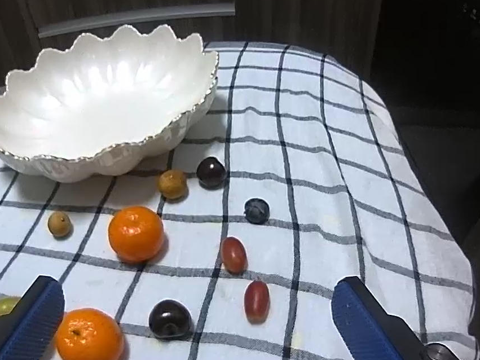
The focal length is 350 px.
| the dark plum at (170,319) depth (from camera) (cm) | 21 |
| the blueberry at (257,211) depth from viewpoint (cm) | 28 |
| the small brown fruit at (59,224) depth estimate (cm) | 29 |
| camera-to-red grape tomato at (255,301) distance (cm) | 23 |
| object width the dark plum at (170,319) (cm) | 3 |
